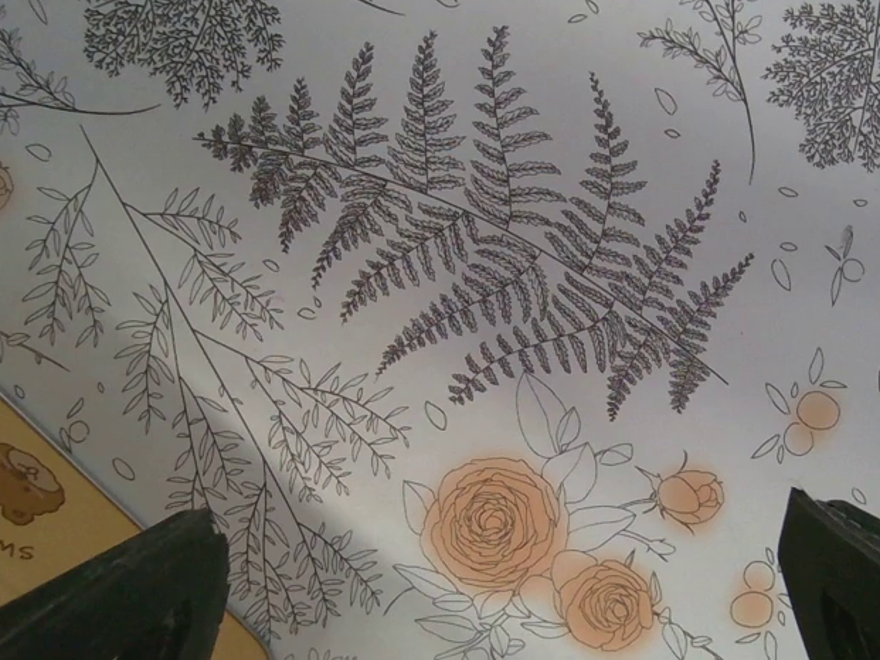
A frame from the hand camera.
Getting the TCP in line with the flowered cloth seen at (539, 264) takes 0.005 m right and 0.013 m up.
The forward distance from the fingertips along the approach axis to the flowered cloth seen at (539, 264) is 0.091 m.
